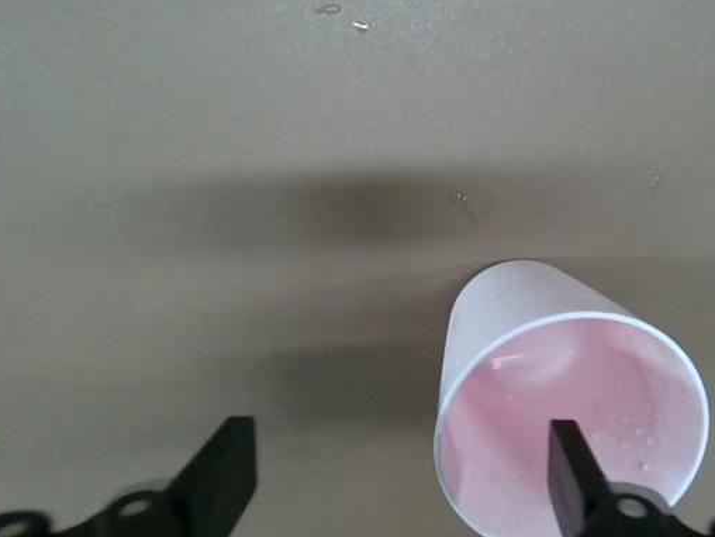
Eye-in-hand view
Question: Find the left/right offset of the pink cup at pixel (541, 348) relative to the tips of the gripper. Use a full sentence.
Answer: The left-right offset of the pink cup with respect to the end effector is 2.1 in right.

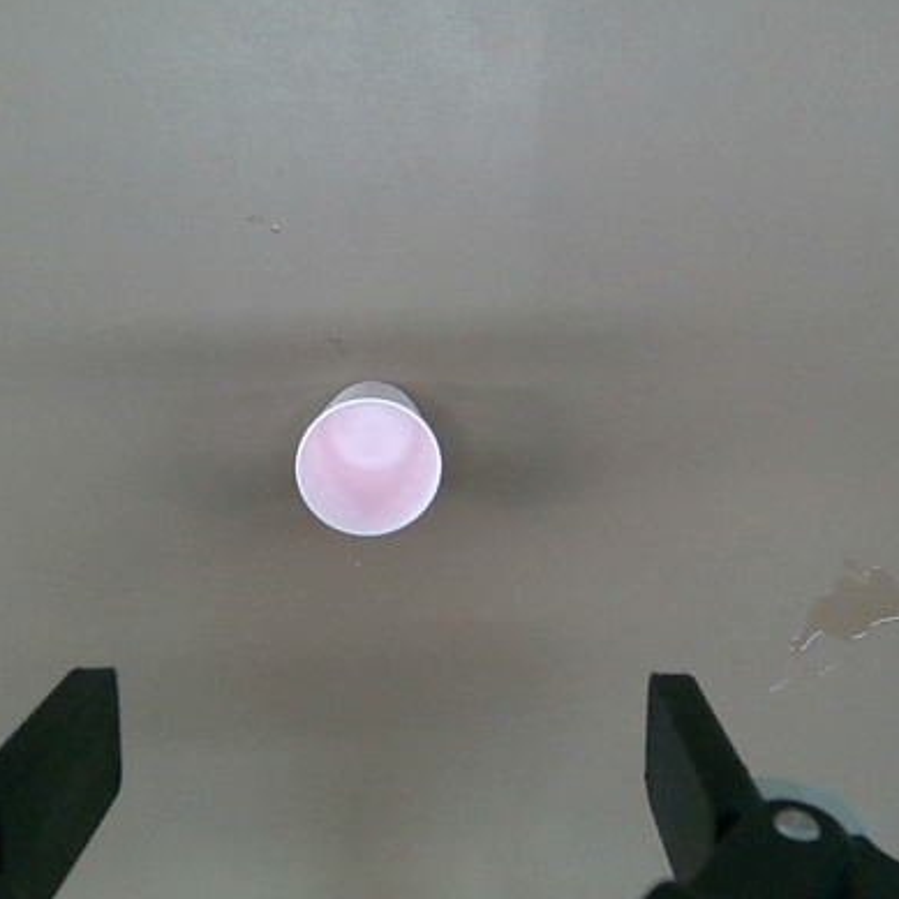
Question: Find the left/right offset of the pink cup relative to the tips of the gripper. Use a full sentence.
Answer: The left-right offset of the pink cup with respect to the end effector is 1.5 in left.

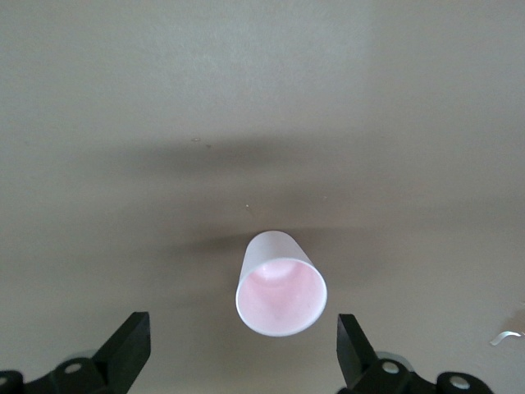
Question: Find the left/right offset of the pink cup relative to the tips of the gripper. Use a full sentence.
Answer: The left-right offset of the pink cup with respect to the end effector is 1.5 in right.

